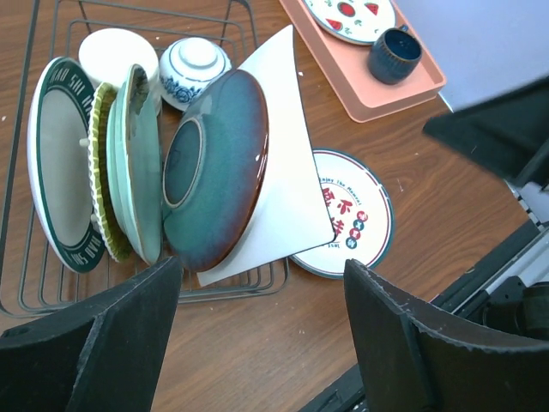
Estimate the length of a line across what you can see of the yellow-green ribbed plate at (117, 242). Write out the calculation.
Real span ≈ 14.8 cm
Opposite edges: (98, 87), (115, 260)
Apparent span = √((115 − 98)² + (260 − 87)²) = 174 px
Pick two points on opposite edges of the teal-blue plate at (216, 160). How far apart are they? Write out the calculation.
Real span ≈ 19.9 cm
Opposite edges: (189, 269), (239, 70)
Apparent span = √((239 − 189)² + (269 − 70)²) = 205 px
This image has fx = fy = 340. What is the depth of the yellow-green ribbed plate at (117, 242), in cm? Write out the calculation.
Depth = focal length × real span ÷ apparent span = 340 × 14.8 ÷ 174 = 28.9 cm
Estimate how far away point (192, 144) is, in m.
0.330
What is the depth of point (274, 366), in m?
0.405
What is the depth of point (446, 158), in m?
0.620
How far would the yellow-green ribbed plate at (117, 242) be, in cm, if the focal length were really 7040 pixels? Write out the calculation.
Depth = focal length × real span ÷ apparent span = 7040 × 14.8 ÷ 174 = 598.8 cm
